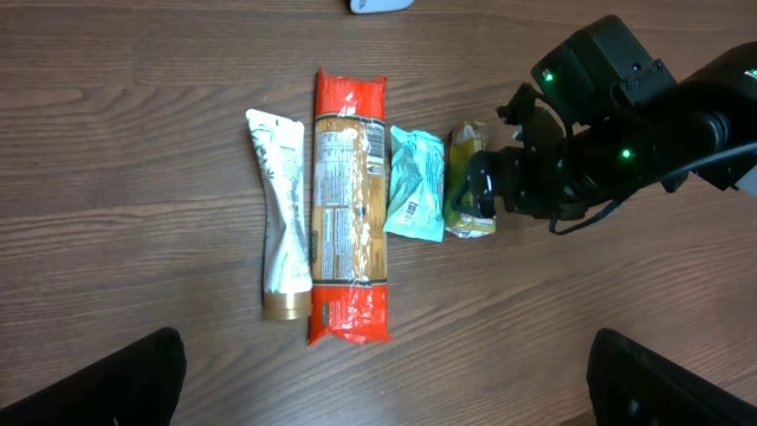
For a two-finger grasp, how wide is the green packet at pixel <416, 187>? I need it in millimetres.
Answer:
Around 62 mm
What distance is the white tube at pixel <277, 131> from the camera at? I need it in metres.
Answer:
Around 0.402 m
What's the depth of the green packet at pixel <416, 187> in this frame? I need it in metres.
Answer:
Around 0.441 m
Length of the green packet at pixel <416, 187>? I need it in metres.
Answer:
Around 0.123 m
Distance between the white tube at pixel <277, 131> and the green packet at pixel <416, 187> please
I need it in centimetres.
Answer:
Around 16.4 cm
